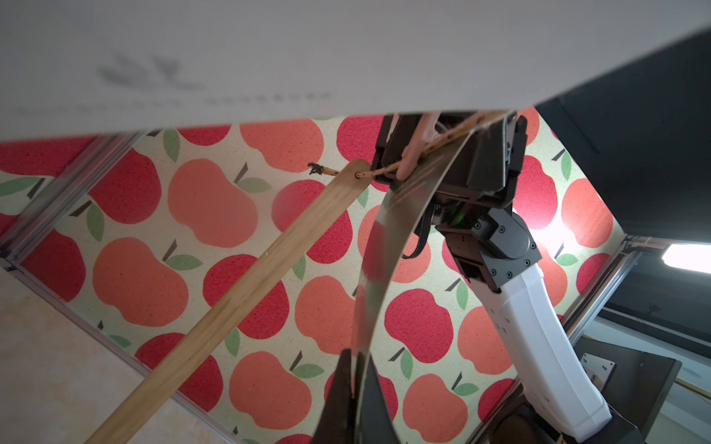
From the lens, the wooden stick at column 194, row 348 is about 23.0 centimeters away.
